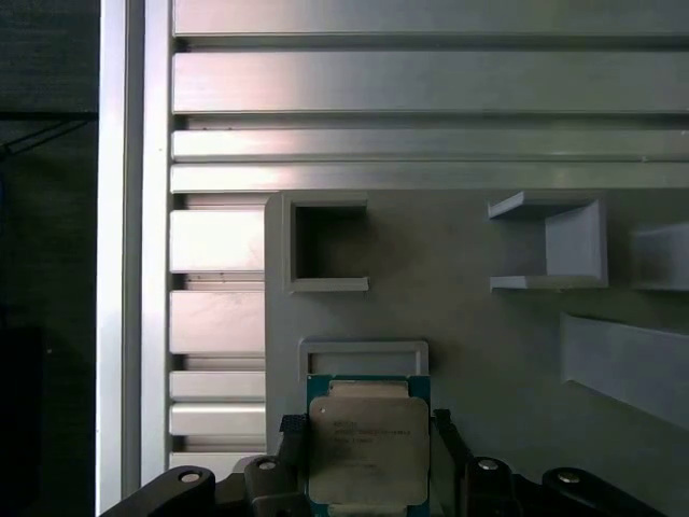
- point column 536, row 278 distance from viewpoint (inches): 7
- distance from point column 202, row 375 to the grey fixture at column 474, row 323 (inches): 5
- est. distance point column 441, row 407 to point column 492, row 381 (inches): 1
- the grey fixture at column 474, row 323 z-depth (inches): 8
- Euclidean point column 536, row 278–point column 53, row 205 (inches): 49
